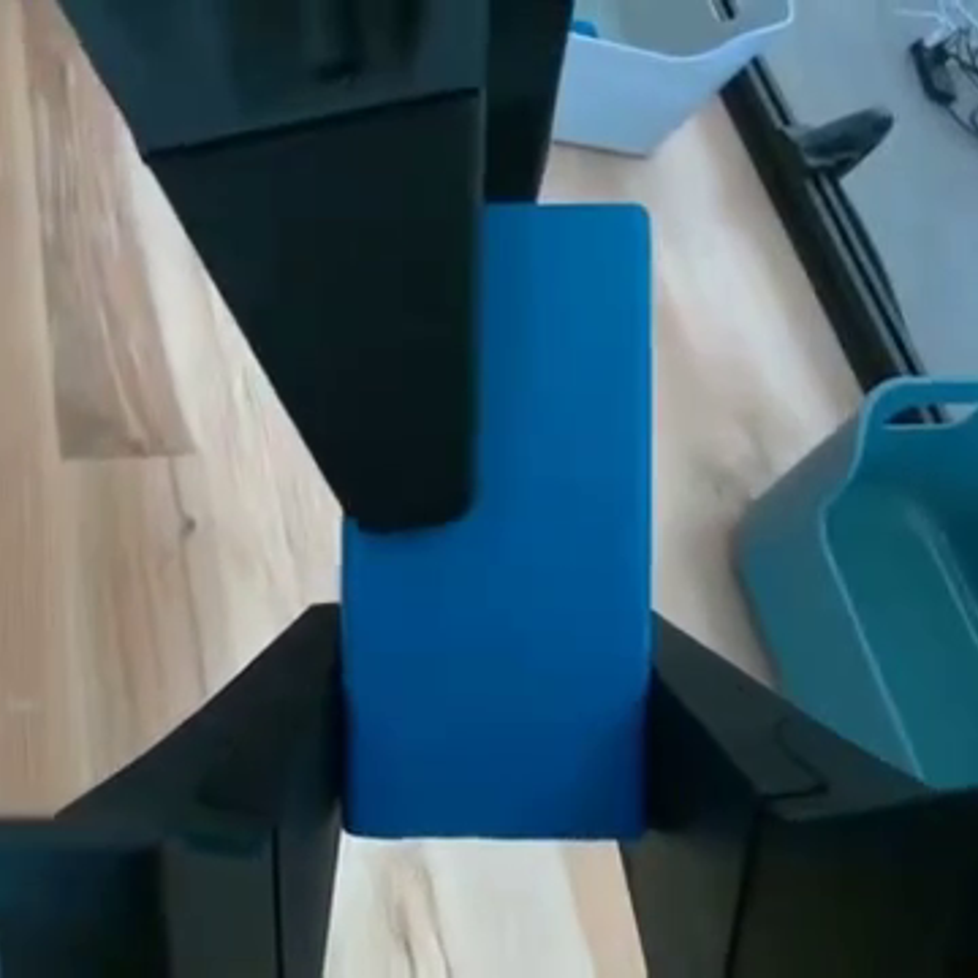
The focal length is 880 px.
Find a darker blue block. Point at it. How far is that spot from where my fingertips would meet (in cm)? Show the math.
Where the fingertips would meet: pixel (454, 644), depth ≈ 10.9 cm
Darker blue block: pixel (495, 642), depth ≈ 8.4 cm
Forward = object depth − fingertip depth = 8.4 − 10.9 = -2.5 cm
Right of the fingertips ≈ 0.2 cm
Down from the fingertips ≈ -0.4 cm
Total distance = √(forward² + right² + down²) = √((-2.5)² + 0.2² + (-0.4)²) = 2.5 cm
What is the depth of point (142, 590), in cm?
25.6
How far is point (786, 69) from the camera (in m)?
0.524
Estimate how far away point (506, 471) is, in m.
0.085
